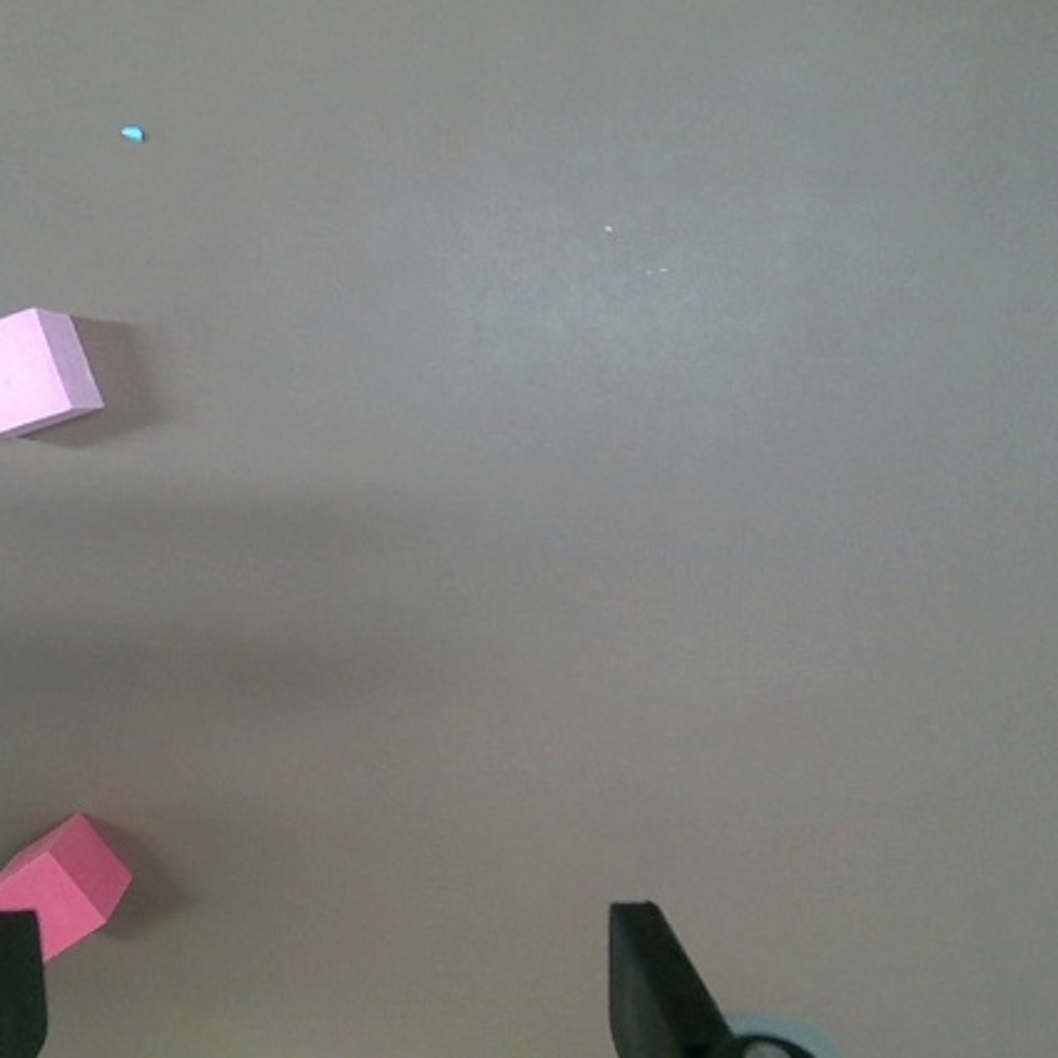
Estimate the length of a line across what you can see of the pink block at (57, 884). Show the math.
Physical size ≈ 7.0 cm
Endpoints: (23, 850), (100, 928)
Size in pixels = √((100 - 23)² + (928 - 850)²) = 110 px
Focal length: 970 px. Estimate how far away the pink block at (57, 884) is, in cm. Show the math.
Depth = focal length · physical size / size in pixels = 970 · 7.0 / 110 = 61.7 cm
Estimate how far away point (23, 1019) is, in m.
0.142
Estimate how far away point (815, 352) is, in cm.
57.8
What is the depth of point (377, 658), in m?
0.625
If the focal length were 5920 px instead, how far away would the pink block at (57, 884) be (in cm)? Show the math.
Depth = focal length · physical size / size in pixels = 5920 · 7.0 / 110 = 376.7 cm
